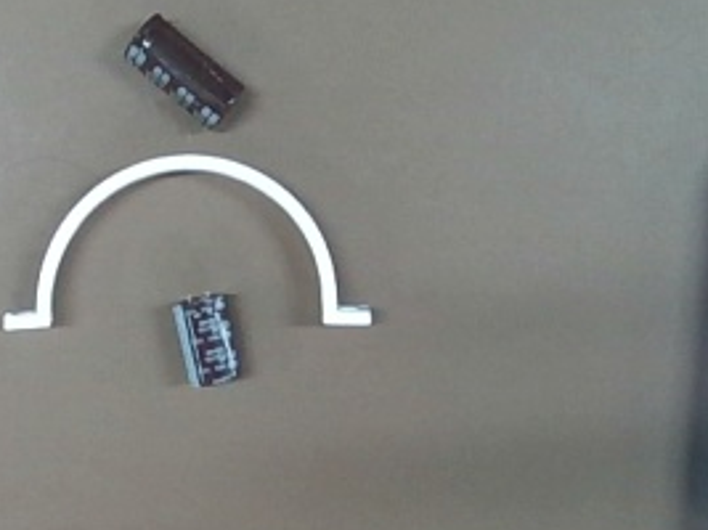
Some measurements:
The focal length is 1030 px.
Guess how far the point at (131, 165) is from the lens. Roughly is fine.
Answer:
0.56 m.
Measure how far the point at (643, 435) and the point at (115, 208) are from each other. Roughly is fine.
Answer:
0.33 m.
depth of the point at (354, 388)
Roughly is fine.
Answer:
0.59 m.
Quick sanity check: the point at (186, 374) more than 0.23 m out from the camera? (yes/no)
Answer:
Yes.
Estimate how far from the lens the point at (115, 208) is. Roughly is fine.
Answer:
0.56 m.
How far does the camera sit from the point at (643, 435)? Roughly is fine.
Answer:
0.62 m.
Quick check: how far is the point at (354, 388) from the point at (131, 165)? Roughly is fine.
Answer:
0.18 m.
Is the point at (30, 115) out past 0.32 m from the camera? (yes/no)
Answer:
Yes.
